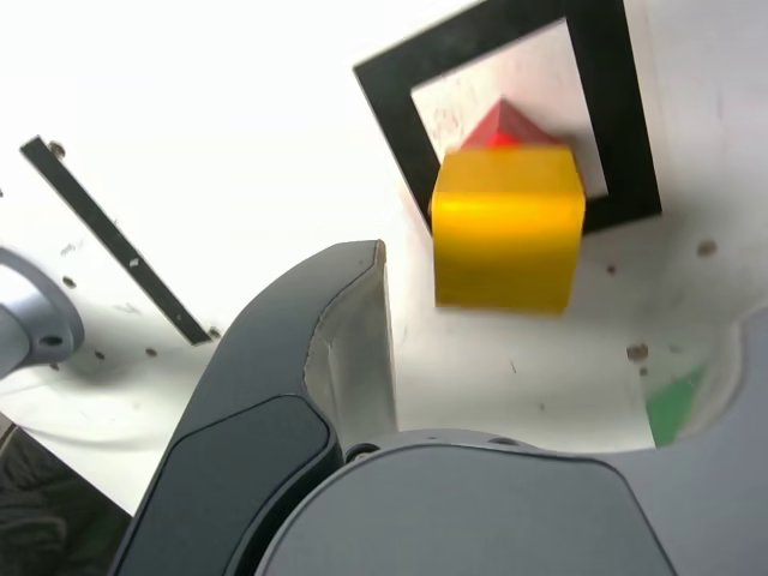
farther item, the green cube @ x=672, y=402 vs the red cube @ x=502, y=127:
green cube
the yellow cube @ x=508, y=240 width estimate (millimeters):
39
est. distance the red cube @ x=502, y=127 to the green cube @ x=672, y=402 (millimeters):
190
